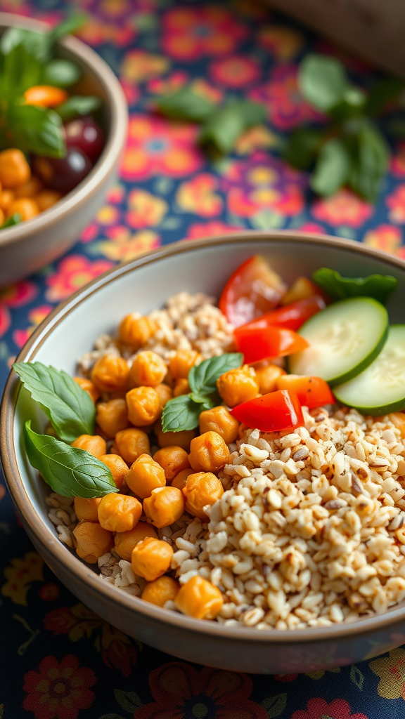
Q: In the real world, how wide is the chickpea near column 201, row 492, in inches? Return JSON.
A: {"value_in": 0.4}
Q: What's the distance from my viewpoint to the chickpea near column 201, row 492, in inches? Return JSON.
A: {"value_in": 11.5}
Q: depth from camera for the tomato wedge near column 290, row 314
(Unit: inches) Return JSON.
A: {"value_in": 13.8}
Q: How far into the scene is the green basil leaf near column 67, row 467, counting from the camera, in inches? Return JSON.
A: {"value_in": 11.7}
